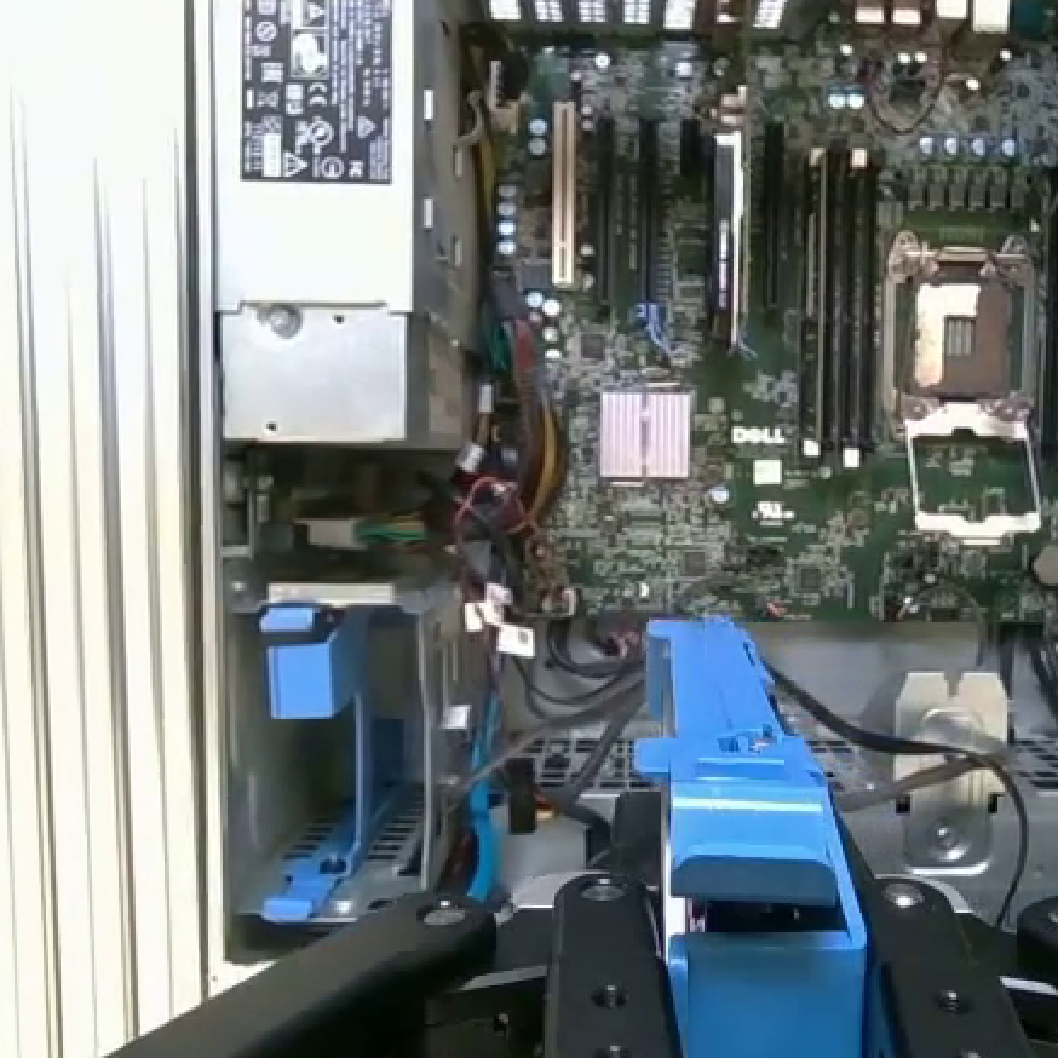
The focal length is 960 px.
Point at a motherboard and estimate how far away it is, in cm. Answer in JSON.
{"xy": [819, 269], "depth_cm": 47.6}
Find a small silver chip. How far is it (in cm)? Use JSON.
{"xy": [645, 427], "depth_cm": 47.7}
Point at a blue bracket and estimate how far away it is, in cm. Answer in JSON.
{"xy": [771, 950], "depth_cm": 10.5}
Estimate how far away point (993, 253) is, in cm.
47.9
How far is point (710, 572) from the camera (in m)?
0.491
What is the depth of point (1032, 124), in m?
0.478
